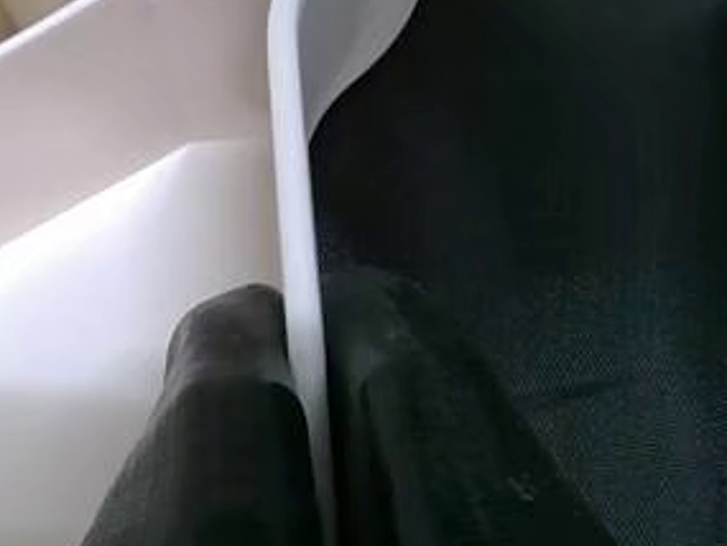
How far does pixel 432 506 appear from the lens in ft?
0.207

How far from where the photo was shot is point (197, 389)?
0.070m

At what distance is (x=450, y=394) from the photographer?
70 millimetres

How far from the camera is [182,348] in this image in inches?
3.14

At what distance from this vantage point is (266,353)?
7.5 centimetres

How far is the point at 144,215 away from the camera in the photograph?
0.444 ft

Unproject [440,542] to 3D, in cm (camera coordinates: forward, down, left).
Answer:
(6.1, 1.6, -0.4)

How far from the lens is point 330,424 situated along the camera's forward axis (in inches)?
2.96

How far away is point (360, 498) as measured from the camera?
0.069 metres

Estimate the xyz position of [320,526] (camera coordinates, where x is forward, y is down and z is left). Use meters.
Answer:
(0.066, 0.016, 0.003)

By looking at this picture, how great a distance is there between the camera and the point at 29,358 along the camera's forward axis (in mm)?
132
